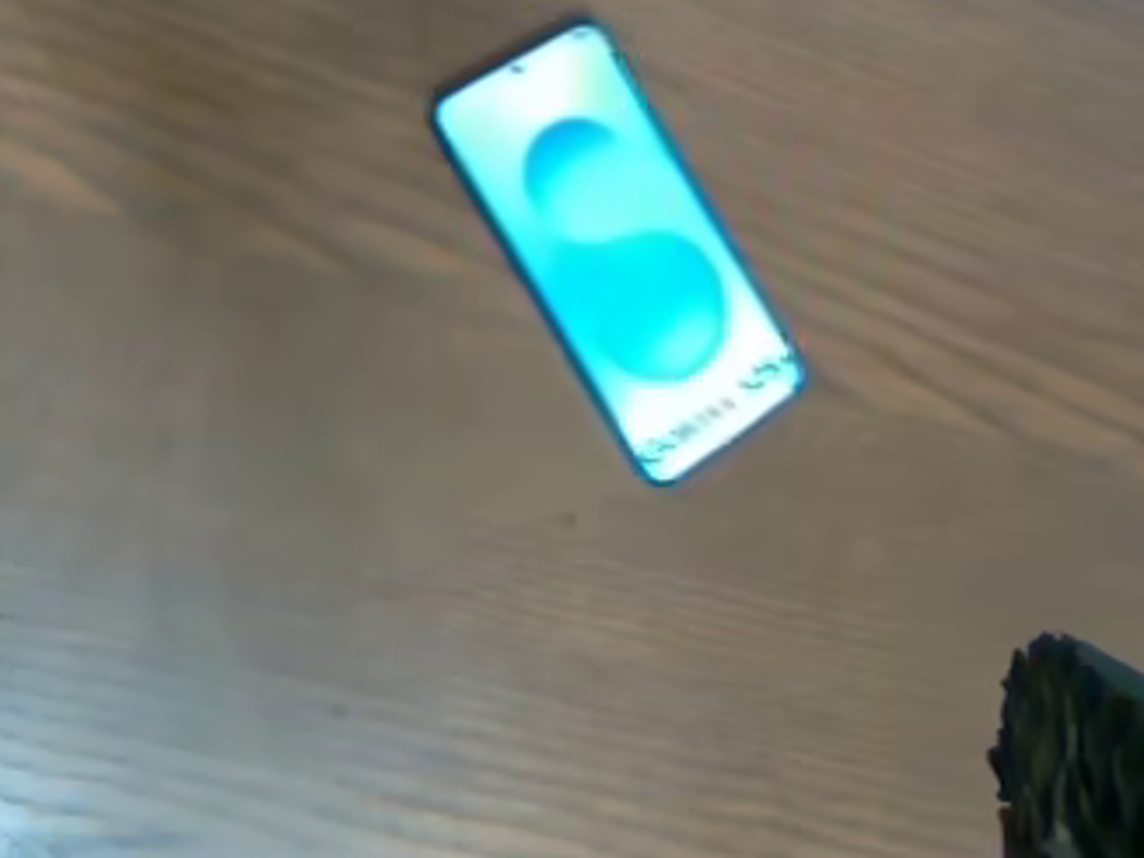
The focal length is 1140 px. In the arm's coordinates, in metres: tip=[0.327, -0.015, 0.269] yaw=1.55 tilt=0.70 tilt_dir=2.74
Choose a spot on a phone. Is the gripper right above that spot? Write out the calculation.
Phone: at (558, 145)
Spot straight below the gripper: (187, 551)
Error right in the image: about 0.119 m
Error up in the image: about 0.142 m
Image right, in the arm's axes = (cos(yaw), sin(yaw)) = (cos(1.55), sin(1.55)) = (0.021, 1.000)
Image up, in the arm's axes = (-sin(yaw), cos(yaw)) = (-1.000, 0.021)
Move = error right * image right + error up * image up = 0.119 * (0.021, 1.000) + 0.142 * (-1.000, 0.021) = (-0.140, 0.122) m
Target = tip + move = (0.327, -0.015) + (-0.140, 0.122) = (0.187, 0.107) m
Distance to move = sqrt((-0.140)^2 + 0.122^2) = 0.186 m
Lined up (within 0.02 m)? 0.186 >= 0.02, so no
